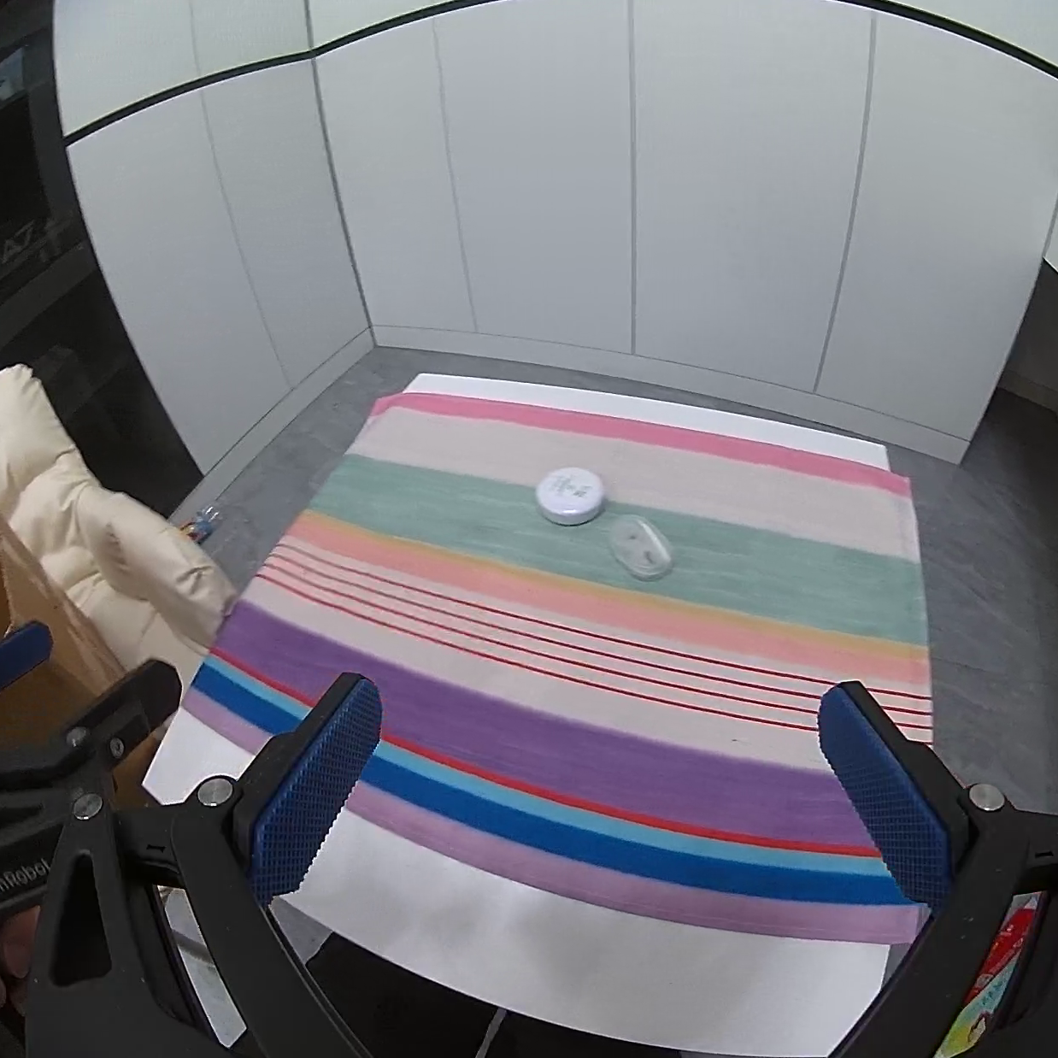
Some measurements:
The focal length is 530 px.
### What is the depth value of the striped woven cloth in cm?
34.9 centimetres

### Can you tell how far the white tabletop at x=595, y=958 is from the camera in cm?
22.7 centimetres

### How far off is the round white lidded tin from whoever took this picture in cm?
43.9 centimetres

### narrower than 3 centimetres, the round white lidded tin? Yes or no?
no

